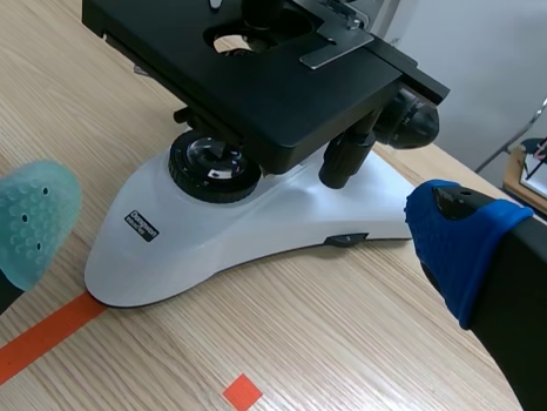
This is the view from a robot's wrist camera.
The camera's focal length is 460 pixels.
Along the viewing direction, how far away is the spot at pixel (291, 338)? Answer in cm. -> 34.6
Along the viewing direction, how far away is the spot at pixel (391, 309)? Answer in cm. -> 39.1
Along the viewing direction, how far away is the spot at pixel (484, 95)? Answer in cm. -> 143.1
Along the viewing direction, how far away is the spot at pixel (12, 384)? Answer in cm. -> 27.3
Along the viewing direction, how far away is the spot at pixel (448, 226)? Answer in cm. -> 10.4
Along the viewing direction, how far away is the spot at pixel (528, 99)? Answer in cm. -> 140.1
